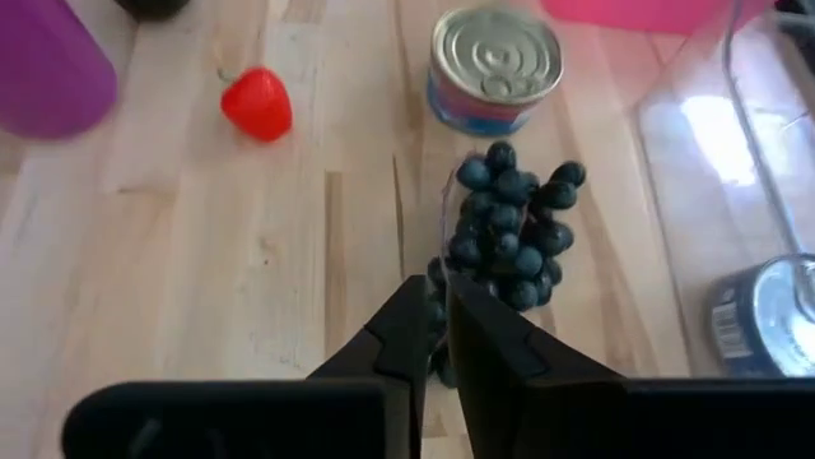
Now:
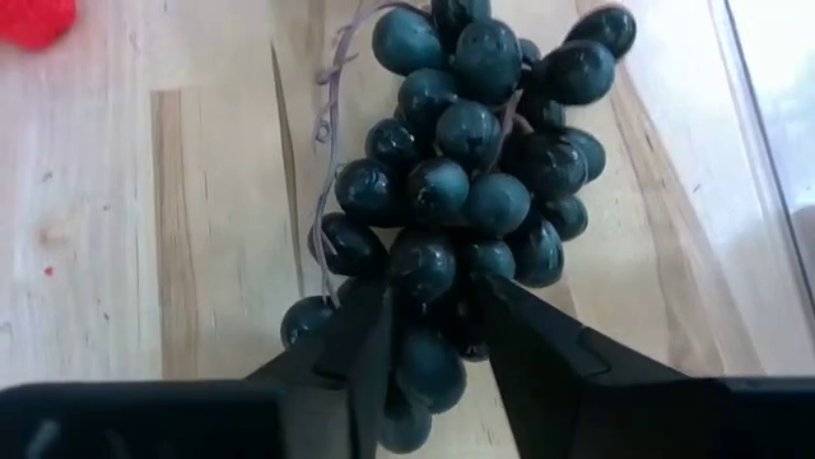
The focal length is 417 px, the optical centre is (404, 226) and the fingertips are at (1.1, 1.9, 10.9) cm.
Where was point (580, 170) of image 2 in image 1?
[561, 242]
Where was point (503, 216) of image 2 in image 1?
[530, 266]
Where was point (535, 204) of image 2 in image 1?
[543, 260]
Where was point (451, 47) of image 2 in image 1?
[495, 178]
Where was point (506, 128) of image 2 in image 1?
[523, 219]
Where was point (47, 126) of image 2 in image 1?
[269, 183]
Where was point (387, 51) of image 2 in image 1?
[465, 179]
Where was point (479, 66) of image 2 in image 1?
[510, 191]
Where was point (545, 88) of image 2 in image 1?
[542, 200]
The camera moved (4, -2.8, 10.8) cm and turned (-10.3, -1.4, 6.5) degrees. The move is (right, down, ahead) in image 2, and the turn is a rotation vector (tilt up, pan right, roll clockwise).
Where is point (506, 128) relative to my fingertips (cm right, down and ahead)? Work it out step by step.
Same point in image 1: (523, 219)
Lens distortion: small
Corrected for the turn = (523, 219) rotated by (10.3, 1.4, -6.5) degrees = (531, 128)
Parallax in x = 531 - 506 = 25 px
Pixels from centre = 531 - 404 = 127 px
Depth = (focal length · move right - pixels from centre · move ahead) / parallax = (417 · 4 - 127 · 10.8) / 25 = (1668 - 1371.6) / 25 = 296.4 / 25 = 11.9 cm
Right of the camera = (x - centre x) · depth / focal length = (506 - 404) · 11.9 / 417 = 2.9 cm
Down from the camera = (y - centre y) · depth / focal length = (128 - 226) · 11.9 / 417 = -2.8 cm
From the fingertips = (right, down, depth) - fingertips = (2.9, -2.8, 11.9) - (1.1, 1.9, 10.9) = (1.8, -4.7, 1.0) cm
Is that point where the fingertips would close? no
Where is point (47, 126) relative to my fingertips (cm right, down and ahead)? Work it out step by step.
Same point in image 1: (269, 183)
Lens distortion: small
Corrected for the turn = (269, 183) rotated by (10.3, 1.4, -6.5) degrees = (268, 121)
Parallax in x = 268 - 47 = 221 px
Pixels from centre = 268 - 404 = -136 px
Depth = (focal length · move right - pixels from centre · move ahead) / parallax = (417 · 4 - (-136) · 10.8) / 221 = (1668 - (-1468.8)) / 221 = 3136.8 / 221 = 14.2 cm
Right of the camera = (x - centre x) · depth / focal length = (47 - 404) · 14.2 / 417 = -12.2 cm
Down from the camera = (y - centre y) · depth / focal length = (126 - 226) · 14.2 / 417 = -3.4 cm
From the fingertips = (right, down, depth) - fingertips = (-12.2, -3.4, 14.2) - (1.1, 1.9, 10.9) = (-13.3, -5.3, 3.3) cm
Is that point where the fingertips would close? no
